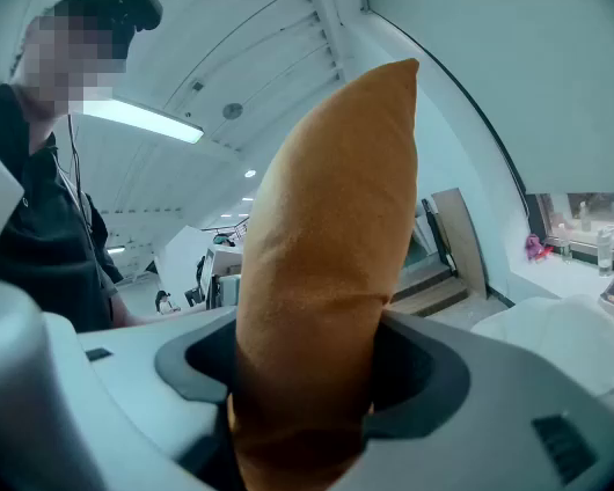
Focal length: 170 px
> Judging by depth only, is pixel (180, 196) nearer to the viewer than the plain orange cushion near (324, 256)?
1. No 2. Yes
1
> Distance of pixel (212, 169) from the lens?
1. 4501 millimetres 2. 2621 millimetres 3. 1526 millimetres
2
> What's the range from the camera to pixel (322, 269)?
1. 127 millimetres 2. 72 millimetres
2
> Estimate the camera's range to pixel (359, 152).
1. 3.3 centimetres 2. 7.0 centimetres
2
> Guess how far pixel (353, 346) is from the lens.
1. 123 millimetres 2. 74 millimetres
2
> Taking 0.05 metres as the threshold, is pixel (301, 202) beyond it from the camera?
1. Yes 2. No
1
